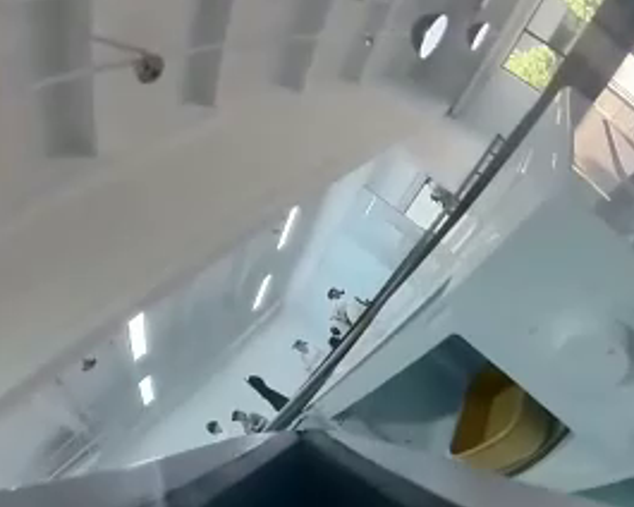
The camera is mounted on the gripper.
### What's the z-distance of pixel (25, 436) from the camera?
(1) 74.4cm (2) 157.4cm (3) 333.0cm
3

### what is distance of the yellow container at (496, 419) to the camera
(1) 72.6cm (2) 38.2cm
2

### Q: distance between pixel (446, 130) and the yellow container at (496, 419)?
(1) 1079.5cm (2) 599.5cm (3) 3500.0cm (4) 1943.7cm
2

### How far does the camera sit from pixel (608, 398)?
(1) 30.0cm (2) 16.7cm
2

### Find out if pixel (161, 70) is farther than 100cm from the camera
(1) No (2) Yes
2

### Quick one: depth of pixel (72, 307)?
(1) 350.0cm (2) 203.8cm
2

